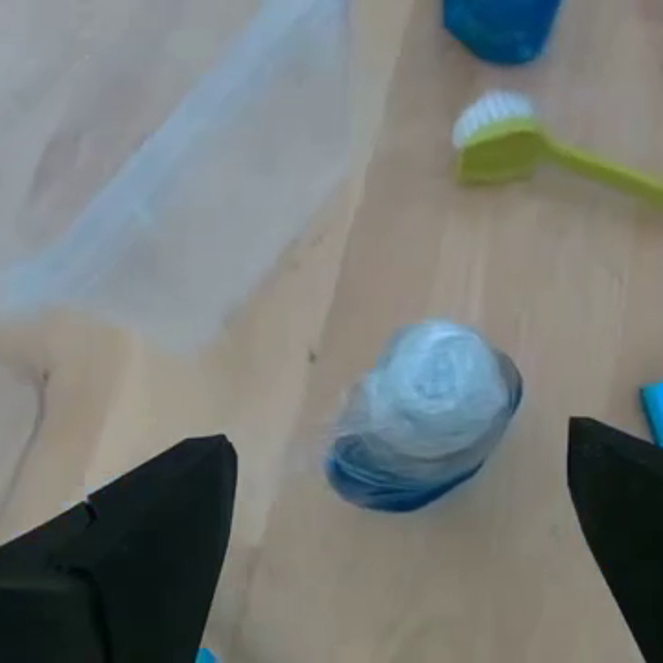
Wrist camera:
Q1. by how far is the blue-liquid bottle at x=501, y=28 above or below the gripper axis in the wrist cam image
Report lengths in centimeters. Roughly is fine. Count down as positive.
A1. -10

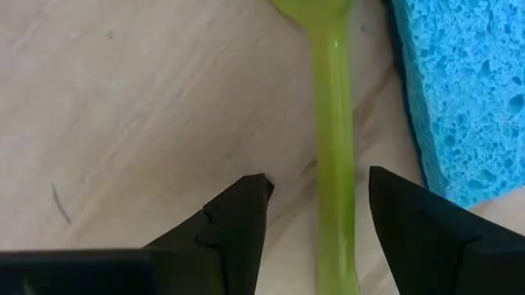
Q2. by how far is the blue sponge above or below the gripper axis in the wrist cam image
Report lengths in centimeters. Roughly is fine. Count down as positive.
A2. -6

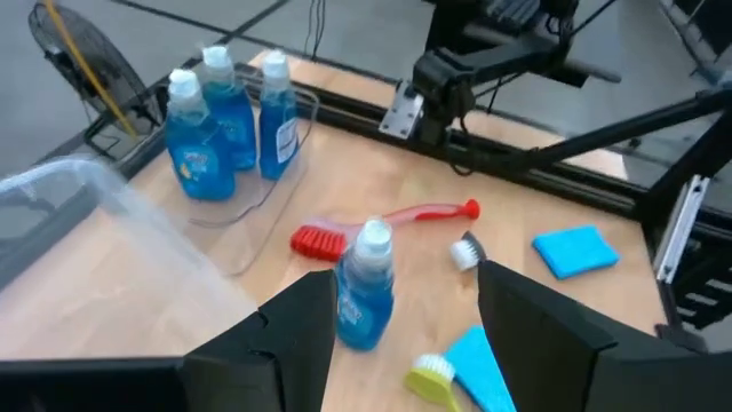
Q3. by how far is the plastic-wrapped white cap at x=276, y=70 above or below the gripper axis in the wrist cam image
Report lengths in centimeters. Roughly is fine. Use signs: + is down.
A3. -6

